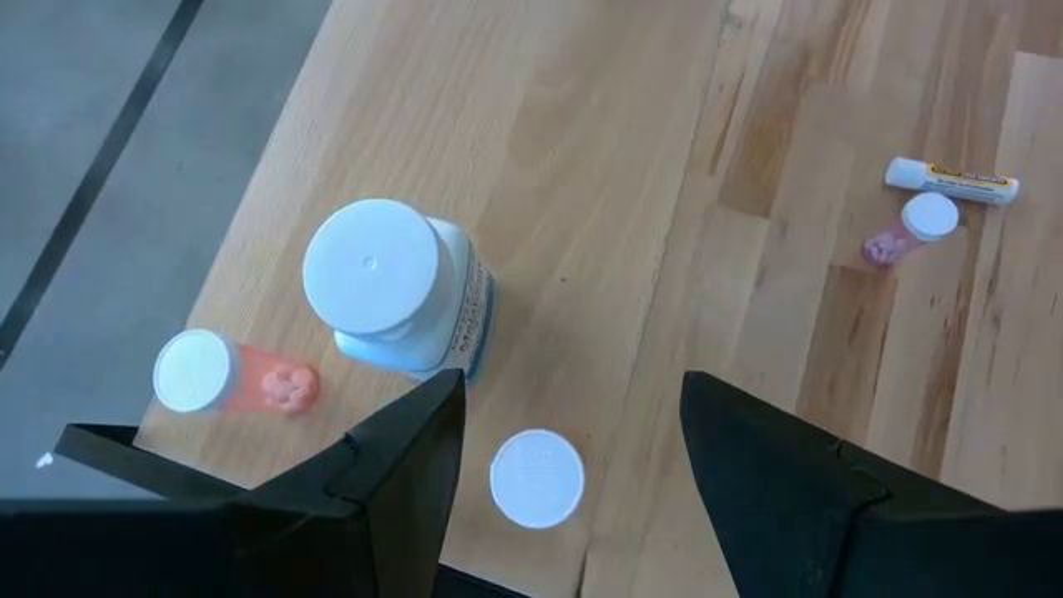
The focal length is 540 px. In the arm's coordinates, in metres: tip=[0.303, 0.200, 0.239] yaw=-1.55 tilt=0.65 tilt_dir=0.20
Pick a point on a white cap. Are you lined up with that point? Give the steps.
White cap: at (537, 465)
Going straight down, the gripper lands at: (599, 428)
Gap right in the picture ≈ -0.016 m
Gap up in the picture ≈ -0.014 m
Picture right, in the arm's axes = (cos(yaw), sin(yaw)) = (cos(-1.55), sin(-1.55)) = (0.021, -1.000)
Picture up, in the arm's axes = (-sin(yaw), cos(yaw)) = (1.000, 0.021)
Move = gap right · picture right + gap up · picture up = -0.016 · (0.021, -1.000) + (-0.014) · (1.000, 0.021) = (-0.014, 0.016) m
Target = tip + move = (0.303, 0.200) + (-0.014, 0.016) = (0.289, 0.216) m
Length of the move = √((-0.014)² + 0.016²) = 0.021 m
Lined up (within 0.02 m)? 0.021 ≥ 0.02, so no
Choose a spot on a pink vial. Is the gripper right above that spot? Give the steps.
Pink vial: at (927, 221)
Going straight down, the gripper lands at: (599, 428)
Gap right in the picture ≈ 0.186 m
Gap up in the picture ≈ 0.115 m
Picture right, in the arm's axes = (cos(yaw), sin(yaw)) = (cos(-1.55), sin(-1.55)) = (0.021, -1.000)
Picture up, in the arm's axes = (-sin(yaw), cos(yaw)) = (1.000, 0.021)
Move = gap right · picture right + gap up · picture up = 0.186 · (0.021, -1.000) + 0.115 · (1.000, 0.021) = (0.119, -0.184) m
Target = tip + move = (0.303, 0.200) + (0.119, -0.184) = (0.422, 0.016) m
Length of the move = √(0.119² + (-0.184)²) = 0.219 m
Lined up (within 0.02 m)? 0.219 ≥ 0.02, so no
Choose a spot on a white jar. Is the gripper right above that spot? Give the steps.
White jar: at (396, 279)
Going straight down, the gripper lands at: (599, 428)
Gap right in the picture ≈ -0.050 m
Gap up in the picture ≈ 0.035 m
Picture right, in the arm's axes = (cos(yaw), sin(yaw)) = (cos(-1.55), sin(-1.55)) = (0.021, -1.000)
Picture up, in the arm's axes = (-sin(yaw), cos(yaw)) = (1.000, 0.021)
Move = gap right · picture right + gap up · picture up = -0.050 · (0.021, -1.000) + 0.035 · (1.000, 0.021) = (0.034, 0.051) m
Target = tip + move = (0.303, 0.200) + (0.034, 0.051) = (0.337, 0.251) m
Length of the move = √(0.034² + 0.051²) = 0.061 m
Lined up (within 0.02 m)? 0.061 ≥ 0.02, so no
